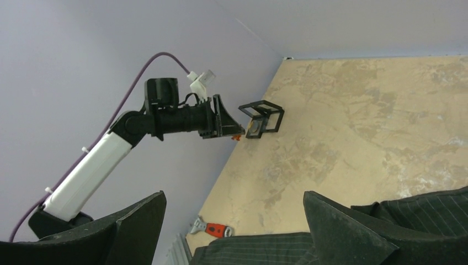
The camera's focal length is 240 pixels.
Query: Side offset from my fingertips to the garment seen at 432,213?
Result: 25.1 centimeters to the right
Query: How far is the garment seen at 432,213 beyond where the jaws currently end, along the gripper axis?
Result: Approximately 6.9 centimeters
